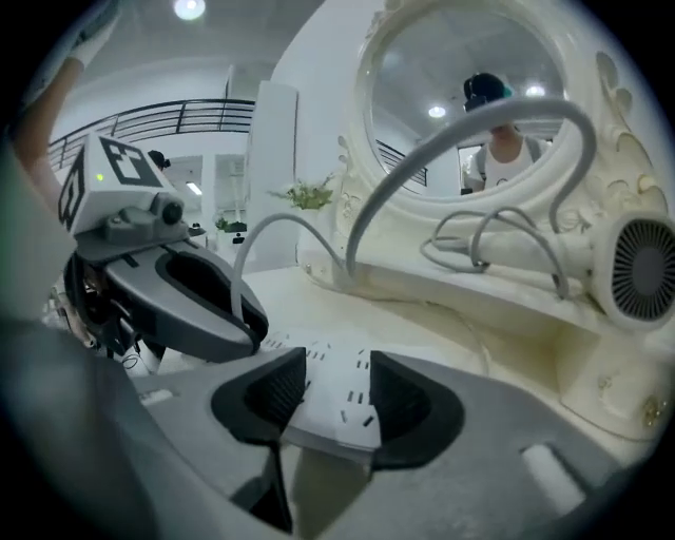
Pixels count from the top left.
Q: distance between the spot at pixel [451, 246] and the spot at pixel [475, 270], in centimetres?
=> approx. 4.0 cm
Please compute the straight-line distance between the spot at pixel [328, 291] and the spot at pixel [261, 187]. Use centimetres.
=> approx. 76.2 cm
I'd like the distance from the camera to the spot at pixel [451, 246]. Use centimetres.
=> approx. 15.7 cm
